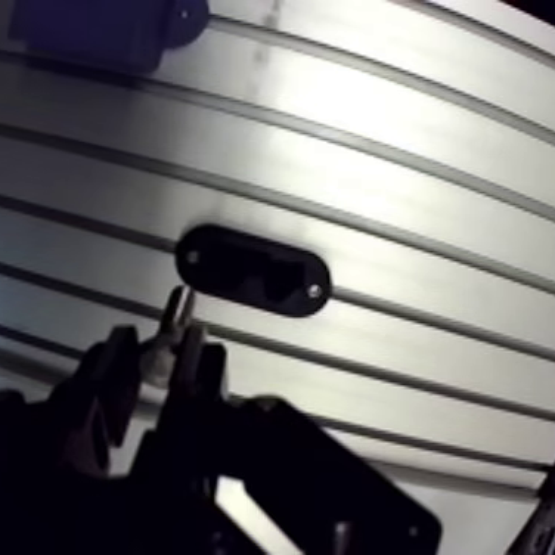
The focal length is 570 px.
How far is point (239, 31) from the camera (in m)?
0.328
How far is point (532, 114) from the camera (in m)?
0.332
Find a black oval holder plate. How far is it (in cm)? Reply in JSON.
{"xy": [244, 269], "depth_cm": 36.6}
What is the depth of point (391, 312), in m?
0.388
